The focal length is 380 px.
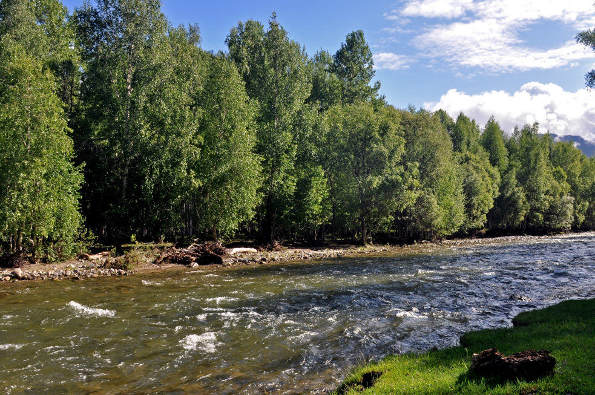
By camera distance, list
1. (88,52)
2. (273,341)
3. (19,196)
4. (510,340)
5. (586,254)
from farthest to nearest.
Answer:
(88,52) → (586,254) → (19,196) → (273,341) → (510,340)

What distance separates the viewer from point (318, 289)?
77.8ft

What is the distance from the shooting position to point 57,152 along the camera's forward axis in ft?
95.9

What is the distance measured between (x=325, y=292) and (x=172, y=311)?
875cm

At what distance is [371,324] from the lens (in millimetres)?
16085

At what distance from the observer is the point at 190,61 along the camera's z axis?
44.0 metres

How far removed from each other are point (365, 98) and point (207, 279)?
182 feet

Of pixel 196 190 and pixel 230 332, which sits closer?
pixel 230 332

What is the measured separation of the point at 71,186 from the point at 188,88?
1740 centimetres

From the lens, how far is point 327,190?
50.6m

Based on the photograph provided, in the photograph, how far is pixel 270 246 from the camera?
145 ft

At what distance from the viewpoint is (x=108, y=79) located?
4053cm

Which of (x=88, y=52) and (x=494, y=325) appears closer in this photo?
(x=494, y=325)

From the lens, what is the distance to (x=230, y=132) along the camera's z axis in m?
40.9

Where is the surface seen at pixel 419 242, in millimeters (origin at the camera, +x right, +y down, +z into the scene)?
(20390, 7429, 60467)

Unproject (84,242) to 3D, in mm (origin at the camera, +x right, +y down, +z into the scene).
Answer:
(-17890, 3869, 33725)

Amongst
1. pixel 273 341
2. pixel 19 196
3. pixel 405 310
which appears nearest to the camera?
pixel 273 341

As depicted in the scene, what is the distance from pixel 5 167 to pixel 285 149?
1088 inches

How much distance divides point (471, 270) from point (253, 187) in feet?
74.1

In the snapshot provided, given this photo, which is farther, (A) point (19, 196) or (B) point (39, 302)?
(A) point (19, 196)

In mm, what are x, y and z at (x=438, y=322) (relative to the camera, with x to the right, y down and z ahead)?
(6285, 5537, 16055)

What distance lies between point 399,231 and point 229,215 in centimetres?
3391

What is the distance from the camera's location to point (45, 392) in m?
10.9
